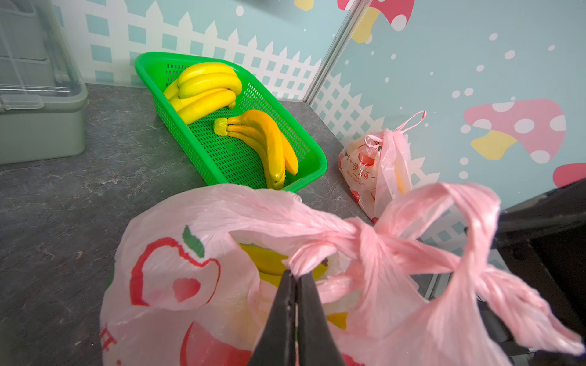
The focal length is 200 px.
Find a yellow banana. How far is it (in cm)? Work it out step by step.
Position in the image: (202, 83)
Opposite edges: (181, 86), (241, 82)
Size in the image = √((241 - 181)² + (86 - 82)²) = 60 px
Physical size ≈ 13.2 cm
Depth = focal length · physical size / size in the image = 200 · 13.2 / 60 = 44.0 cm
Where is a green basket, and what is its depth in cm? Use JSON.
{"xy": [226, 162], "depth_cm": 44.5}
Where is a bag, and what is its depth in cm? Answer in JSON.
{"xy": [375, 158], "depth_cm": 53.0}
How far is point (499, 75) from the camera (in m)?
0.506
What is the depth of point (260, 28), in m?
0.576
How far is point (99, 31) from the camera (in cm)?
39.4
